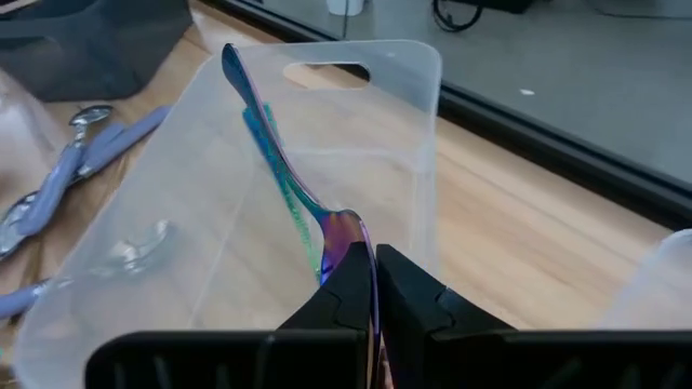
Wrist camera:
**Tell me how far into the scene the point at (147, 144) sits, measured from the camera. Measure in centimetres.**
29.9 centimetres

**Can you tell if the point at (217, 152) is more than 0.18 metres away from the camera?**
Yes

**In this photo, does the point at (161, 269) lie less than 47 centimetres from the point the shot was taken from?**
Yes

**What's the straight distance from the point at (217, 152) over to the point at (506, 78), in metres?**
1.650 metres

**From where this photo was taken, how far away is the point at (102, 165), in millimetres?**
280 millimetres

